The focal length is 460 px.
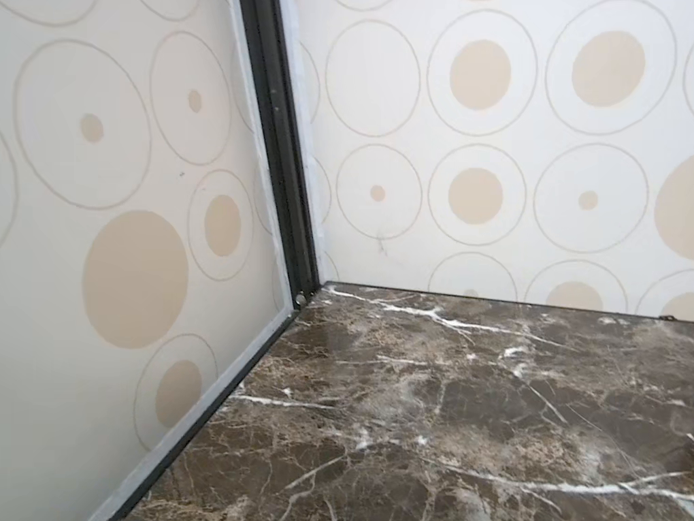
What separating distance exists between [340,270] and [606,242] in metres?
0.307

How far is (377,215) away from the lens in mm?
542

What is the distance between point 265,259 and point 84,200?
235mm

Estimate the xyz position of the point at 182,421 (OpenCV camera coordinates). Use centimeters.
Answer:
(-15.2, 14.1, 43.1)

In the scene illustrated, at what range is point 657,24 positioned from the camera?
37.7 centimetres

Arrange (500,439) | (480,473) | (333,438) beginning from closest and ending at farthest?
(480,473) → (500,439) → (333,438)

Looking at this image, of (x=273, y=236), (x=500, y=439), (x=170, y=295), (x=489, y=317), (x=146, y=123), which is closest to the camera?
(x=500, y=439)

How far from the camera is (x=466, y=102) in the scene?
1.505 feet

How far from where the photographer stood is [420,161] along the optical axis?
49.9 cm

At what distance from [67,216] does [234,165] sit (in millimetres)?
189

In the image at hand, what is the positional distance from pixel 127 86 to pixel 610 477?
0.430 m

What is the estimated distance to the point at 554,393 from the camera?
35.1 centimetres

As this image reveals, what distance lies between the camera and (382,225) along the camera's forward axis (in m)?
0.544

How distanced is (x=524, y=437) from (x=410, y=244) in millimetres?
267

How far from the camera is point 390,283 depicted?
0.567 m

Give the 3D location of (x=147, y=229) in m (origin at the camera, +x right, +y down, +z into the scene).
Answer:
(-0.161, -0.023, 0.388)

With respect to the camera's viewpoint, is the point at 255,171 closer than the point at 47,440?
No

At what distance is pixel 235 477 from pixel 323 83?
376 millimetres

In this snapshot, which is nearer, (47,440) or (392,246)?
(47,440)

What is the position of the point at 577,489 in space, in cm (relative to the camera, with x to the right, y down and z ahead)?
(14.8, 13.6, 27.4)

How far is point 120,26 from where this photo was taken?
0.357m

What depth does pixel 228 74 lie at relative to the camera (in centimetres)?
47.3

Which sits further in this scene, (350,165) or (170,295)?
(350,165)
